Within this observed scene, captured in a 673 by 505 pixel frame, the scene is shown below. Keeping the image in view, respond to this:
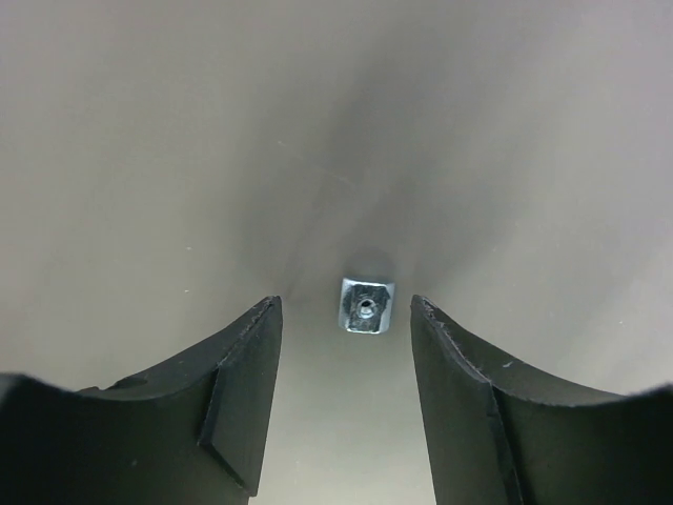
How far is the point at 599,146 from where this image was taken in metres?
0.143

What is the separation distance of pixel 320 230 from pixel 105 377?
4.14 inches

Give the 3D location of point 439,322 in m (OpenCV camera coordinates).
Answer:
(0.027, 0.019, 0.113)

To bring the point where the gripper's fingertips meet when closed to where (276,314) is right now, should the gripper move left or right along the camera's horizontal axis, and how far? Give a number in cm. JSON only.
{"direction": "left", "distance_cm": 2.3}

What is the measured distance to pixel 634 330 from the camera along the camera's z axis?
0.159 m

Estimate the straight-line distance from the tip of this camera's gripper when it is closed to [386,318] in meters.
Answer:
0.019

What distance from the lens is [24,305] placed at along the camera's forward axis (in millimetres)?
156

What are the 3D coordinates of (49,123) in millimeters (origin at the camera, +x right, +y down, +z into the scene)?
(-101, -45, 140)

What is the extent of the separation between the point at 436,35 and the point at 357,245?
76mm

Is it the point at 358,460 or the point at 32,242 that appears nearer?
the point at 32,242

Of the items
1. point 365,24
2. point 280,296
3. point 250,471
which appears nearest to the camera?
point 250,471

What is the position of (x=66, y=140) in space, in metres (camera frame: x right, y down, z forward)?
(-0.096, -0.039, 0.142)

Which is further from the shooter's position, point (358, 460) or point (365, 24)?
point (358, 460)

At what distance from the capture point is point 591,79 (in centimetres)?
13.8

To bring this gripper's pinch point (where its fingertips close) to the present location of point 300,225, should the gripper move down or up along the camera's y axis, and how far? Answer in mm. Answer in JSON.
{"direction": "up", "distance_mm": 29}

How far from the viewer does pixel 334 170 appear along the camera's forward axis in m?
0.145

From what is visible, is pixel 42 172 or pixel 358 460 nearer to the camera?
pixel 42 172

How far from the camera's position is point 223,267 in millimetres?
153

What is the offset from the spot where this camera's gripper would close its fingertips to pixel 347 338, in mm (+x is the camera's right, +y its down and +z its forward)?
(1, 14, 10)

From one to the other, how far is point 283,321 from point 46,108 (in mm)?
111

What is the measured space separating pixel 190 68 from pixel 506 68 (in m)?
0.106

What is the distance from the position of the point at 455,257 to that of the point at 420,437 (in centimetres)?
7.7

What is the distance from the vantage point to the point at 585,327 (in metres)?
0.159

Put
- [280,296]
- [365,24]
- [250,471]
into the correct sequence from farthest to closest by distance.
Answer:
[280,296] > [365,24] > [250,471]

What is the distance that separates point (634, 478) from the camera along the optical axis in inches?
1.49

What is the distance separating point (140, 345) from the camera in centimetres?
16.0

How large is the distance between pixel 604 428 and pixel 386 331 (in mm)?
119
